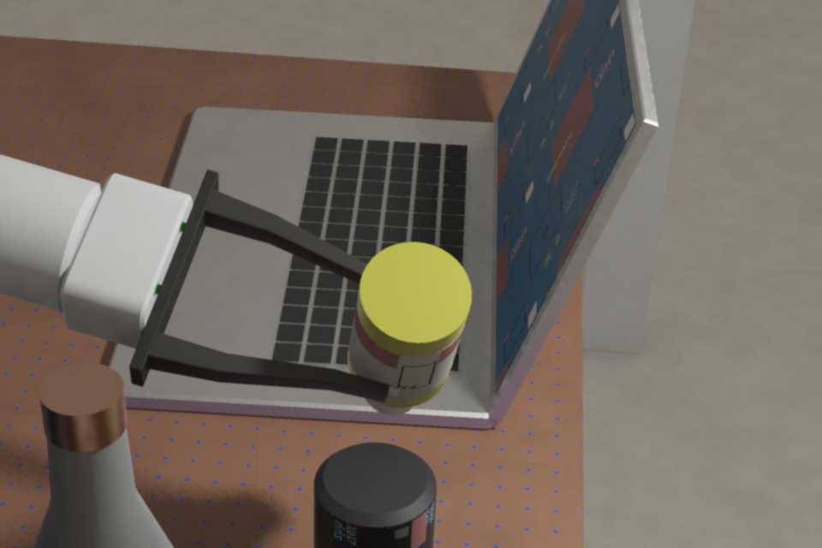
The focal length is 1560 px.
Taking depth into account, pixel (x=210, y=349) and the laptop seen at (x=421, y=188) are 409mm apart.
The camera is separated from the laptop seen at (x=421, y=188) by 1092mm.
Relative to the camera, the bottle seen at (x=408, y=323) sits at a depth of 672mm.
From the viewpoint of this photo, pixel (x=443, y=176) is 1106mm away.
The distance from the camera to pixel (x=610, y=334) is 2260mm.
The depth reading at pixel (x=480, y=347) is 949mm.
